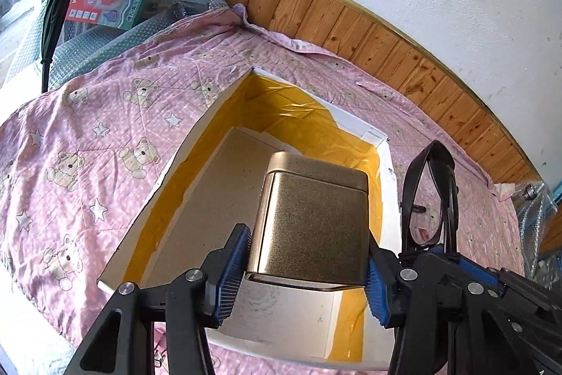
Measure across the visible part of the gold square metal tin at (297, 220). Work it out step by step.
Physical span ≈ 4.5 cm
Endpoints: (256, 214), (369, 232)
Apparent span = √((369 - 256)² + (232 - 214)²) = 114 px
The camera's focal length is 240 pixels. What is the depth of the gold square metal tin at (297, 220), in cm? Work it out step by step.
Distance from the camera = focal length × physical span / apparent span = 240 × 4.5 / 114 = 9.5 cm
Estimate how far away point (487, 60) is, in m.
0.526
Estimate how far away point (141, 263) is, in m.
0.167
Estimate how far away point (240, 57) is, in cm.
50.2
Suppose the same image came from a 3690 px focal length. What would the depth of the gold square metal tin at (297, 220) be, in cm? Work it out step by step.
Distance from the camera = focal length × physical span / apparent span = 3690 × 4.5 / 114 = 145.7 cm
